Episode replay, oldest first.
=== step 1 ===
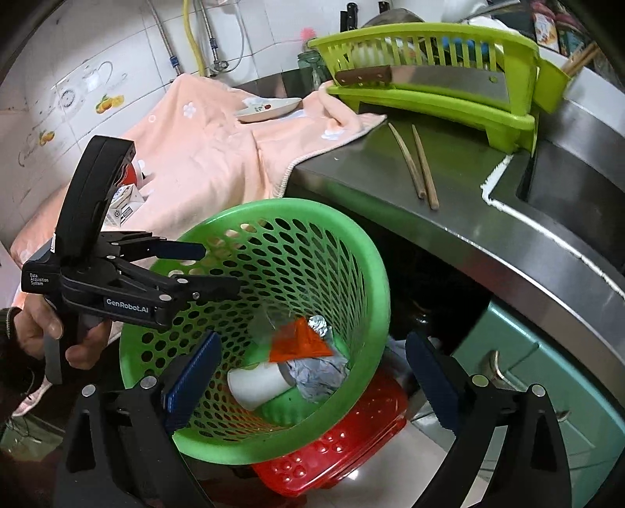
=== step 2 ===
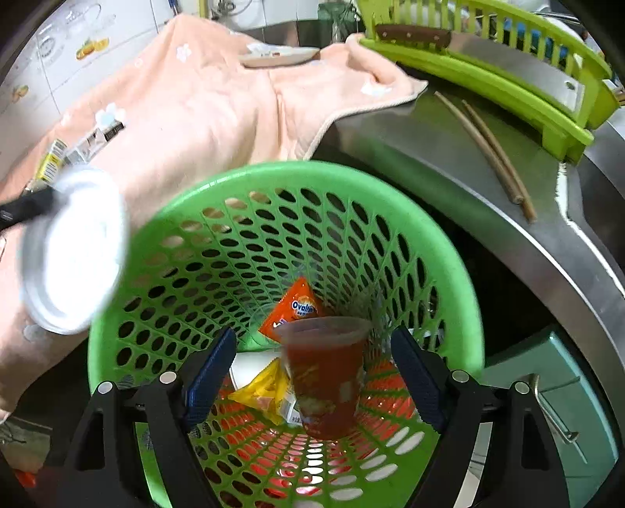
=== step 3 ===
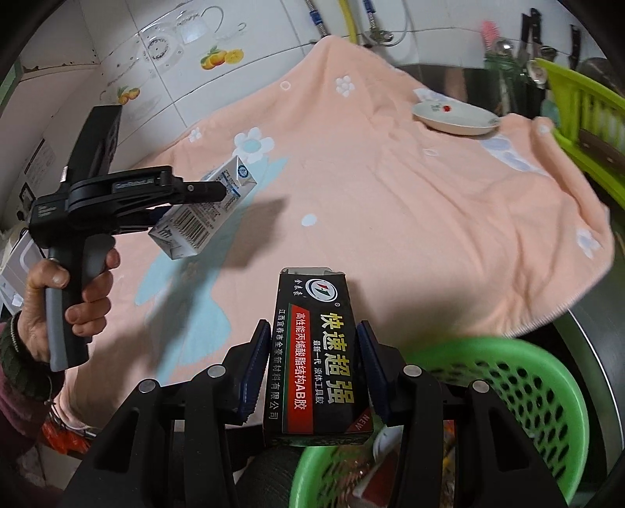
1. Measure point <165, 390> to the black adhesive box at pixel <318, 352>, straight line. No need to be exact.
roughly 7 centimeters
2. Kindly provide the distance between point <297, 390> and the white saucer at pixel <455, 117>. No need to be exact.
roughly 54 centimeters
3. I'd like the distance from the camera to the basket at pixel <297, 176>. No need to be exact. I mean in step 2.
roughly 19 centimeters
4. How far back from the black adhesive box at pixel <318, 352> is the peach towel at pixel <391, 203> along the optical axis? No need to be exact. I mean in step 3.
roughly 14 centimeters
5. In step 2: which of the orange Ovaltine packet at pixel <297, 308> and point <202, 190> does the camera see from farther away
the orange Ovaltine packet at pixel <297, 308>
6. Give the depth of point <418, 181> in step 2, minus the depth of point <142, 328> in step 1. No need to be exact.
-6 centimeters
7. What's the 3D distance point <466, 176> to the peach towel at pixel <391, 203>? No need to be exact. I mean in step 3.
roughly 11 centimeters
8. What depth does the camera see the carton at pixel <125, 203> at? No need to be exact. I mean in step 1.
roughly 28 centimeters
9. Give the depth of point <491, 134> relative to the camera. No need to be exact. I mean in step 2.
roughly 16 centimeters
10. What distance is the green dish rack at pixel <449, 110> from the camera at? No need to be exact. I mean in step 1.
roughly 25 centimeters
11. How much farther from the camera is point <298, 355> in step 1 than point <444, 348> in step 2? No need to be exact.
22 centimeters
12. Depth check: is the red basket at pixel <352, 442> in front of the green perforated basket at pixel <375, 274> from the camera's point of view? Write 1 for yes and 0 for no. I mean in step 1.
0
